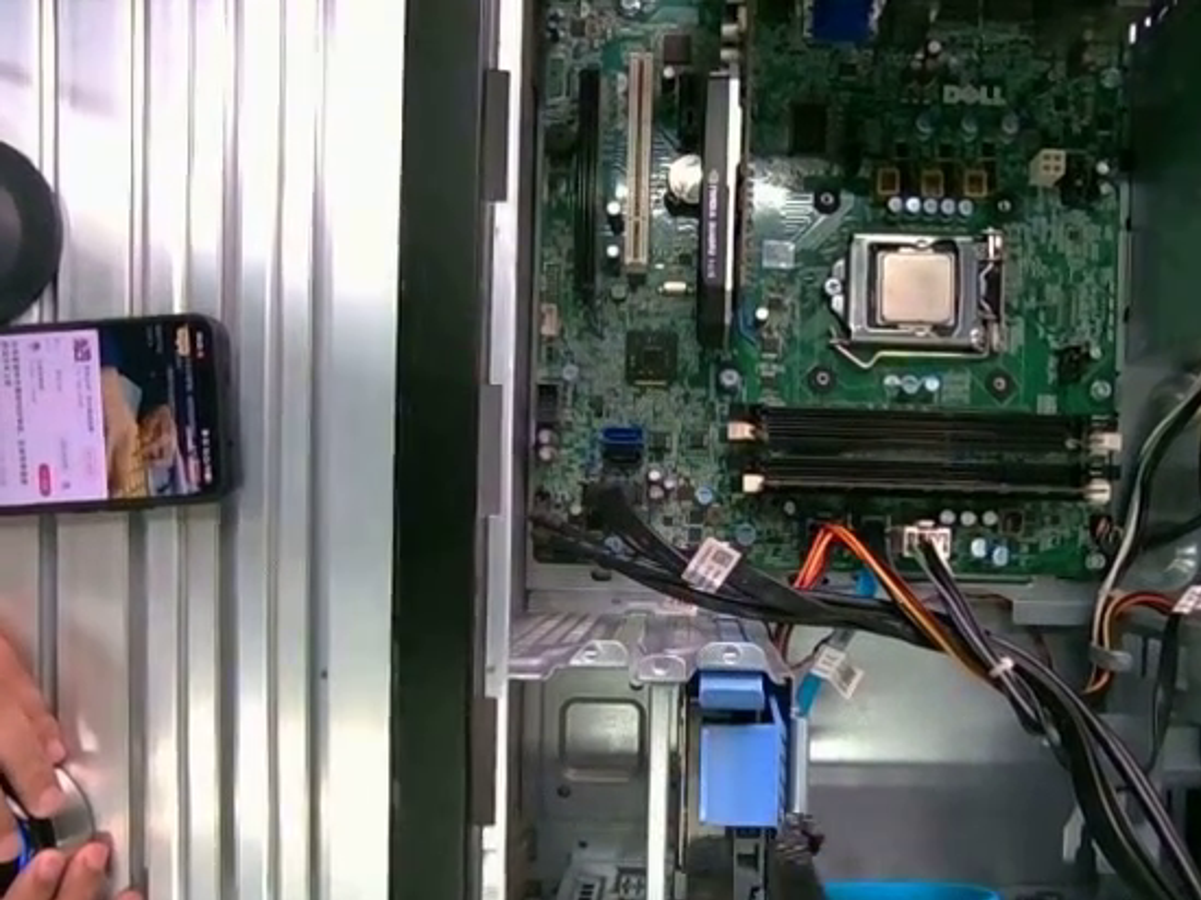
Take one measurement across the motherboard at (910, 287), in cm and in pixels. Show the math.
True span ≈ 24.3 cm
Endpoints: (540, 280), (1118, 292)
Span in pixels = √((1118 − 540)² + (292 − 280)²) = 578 px
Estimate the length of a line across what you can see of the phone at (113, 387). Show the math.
True span ≈ 7.9 cm
Endpoints: (111, 320), (119, 507)
Span in pixels = √((119 − 111)² + (507 − 320)²) = 187 px
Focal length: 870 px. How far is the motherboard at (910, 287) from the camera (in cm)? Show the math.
Depth = focal length × true span / span in pixels = 870 × 24.3 / 578 = 36.6 cm
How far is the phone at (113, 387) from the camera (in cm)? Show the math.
Depth = focal length × true span / span in pixels = 870 × 7.9 / 187 = 36.8 cm
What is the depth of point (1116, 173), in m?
0.364
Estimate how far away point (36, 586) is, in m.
0.376
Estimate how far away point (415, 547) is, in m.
0.204
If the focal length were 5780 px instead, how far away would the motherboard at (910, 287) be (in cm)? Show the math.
Depth = focal length × true span / span in pixels = 5780 × 24.3 / 578 = 243.0 cm
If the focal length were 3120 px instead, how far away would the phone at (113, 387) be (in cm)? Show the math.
Depth = focal length × true span / span in pixels = 3120 × 7.9 / 187 = 131.8 cm
